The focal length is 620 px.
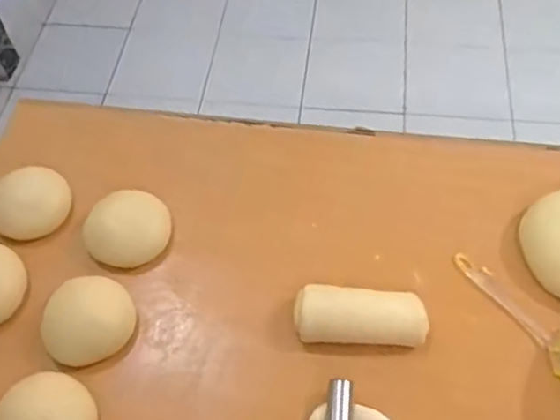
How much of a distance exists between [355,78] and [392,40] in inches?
7.85

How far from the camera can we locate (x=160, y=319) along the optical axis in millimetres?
669

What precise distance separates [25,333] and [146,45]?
148.6 centimetres

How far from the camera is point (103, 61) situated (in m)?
1.957

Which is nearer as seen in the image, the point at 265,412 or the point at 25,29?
the point at 265,412

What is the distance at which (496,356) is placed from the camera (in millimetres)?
640

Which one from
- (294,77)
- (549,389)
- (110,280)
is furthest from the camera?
(294,77)

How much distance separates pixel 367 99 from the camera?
5.990 ft

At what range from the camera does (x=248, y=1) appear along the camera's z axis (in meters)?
2.031

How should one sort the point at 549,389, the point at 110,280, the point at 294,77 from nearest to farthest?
the point at 549,389
the point at 110,280
the point at 294,77

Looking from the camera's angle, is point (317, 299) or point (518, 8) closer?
point (317, 299)

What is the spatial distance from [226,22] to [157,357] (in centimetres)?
155.8

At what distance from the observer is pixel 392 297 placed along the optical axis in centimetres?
63.0

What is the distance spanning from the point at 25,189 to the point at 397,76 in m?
1.368

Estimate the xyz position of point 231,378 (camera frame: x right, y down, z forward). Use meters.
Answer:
(-0.051, 0.175, 0.639)

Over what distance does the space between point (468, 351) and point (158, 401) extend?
0.323m

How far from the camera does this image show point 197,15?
6.606 feet

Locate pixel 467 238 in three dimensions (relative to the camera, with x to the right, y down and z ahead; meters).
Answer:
(0.214, 0.033, 0.710)

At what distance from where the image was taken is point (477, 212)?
727 millimetres

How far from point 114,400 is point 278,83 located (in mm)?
1386

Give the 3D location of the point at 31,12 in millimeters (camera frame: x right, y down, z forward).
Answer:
(-815, -646, 1987)

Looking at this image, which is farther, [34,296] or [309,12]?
[309,12]

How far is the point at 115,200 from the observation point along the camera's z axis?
719 mm
